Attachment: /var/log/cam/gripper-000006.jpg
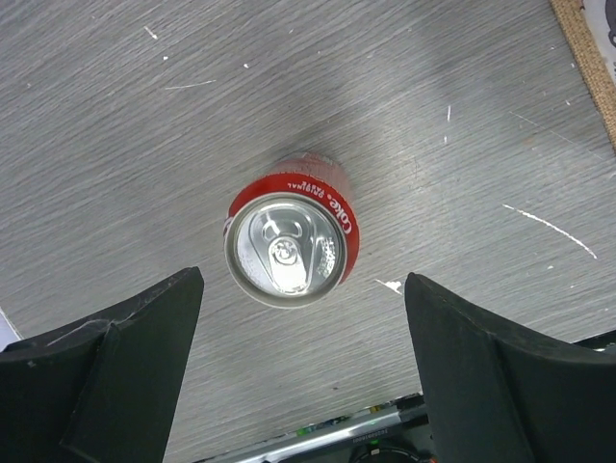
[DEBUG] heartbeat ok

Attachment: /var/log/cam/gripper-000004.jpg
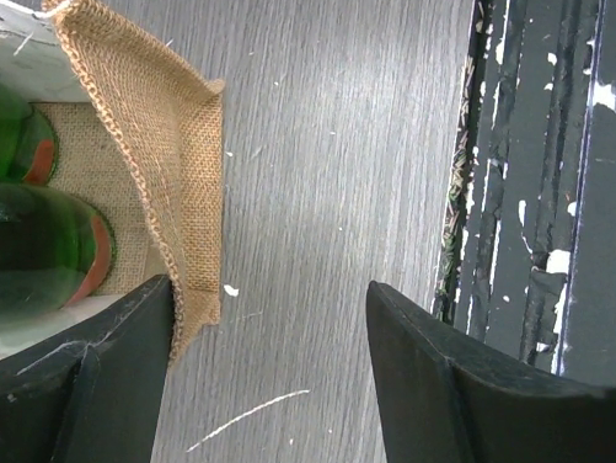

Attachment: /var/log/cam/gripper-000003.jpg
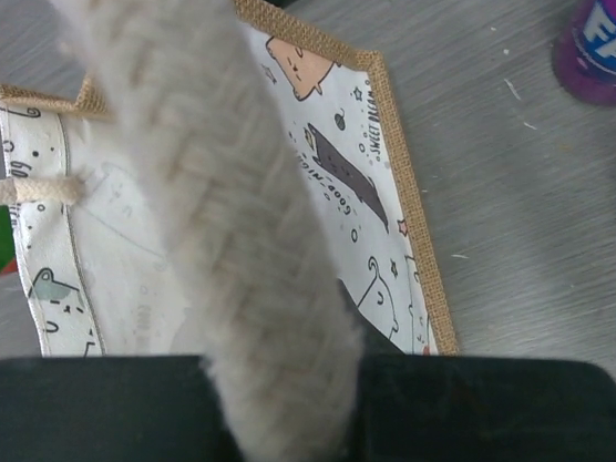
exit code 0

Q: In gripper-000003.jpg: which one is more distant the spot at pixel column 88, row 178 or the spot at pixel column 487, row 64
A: The spot at pixel column 487, row 64
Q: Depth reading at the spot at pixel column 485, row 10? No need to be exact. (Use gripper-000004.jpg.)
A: 281 mm
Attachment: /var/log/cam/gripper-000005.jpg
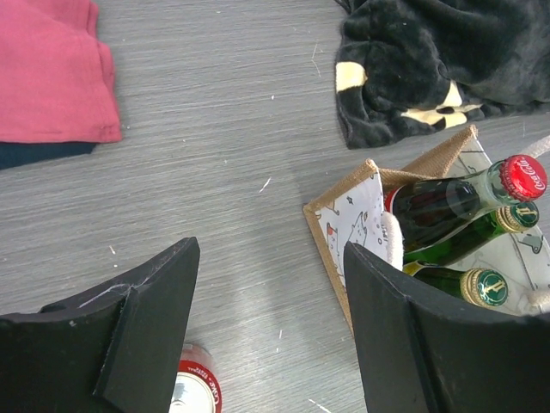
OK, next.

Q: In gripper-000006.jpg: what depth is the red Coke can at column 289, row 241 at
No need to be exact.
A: 162 mm
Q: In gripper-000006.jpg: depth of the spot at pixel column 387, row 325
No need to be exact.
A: 299 mm
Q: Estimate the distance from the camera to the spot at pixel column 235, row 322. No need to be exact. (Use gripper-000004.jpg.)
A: 278 mm
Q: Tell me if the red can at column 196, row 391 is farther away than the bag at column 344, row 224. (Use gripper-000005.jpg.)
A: No
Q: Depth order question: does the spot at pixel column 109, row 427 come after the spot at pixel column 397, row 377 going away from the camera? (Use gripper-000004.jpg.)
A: No
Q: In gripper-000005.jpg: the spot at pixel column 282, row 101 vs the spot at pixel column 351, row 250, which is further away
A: The spot at pixel column 282, row 101
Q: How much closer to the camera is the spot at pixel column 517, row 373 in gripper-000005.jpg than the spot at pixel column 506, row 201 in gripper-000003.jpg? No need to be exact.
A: 233 mm
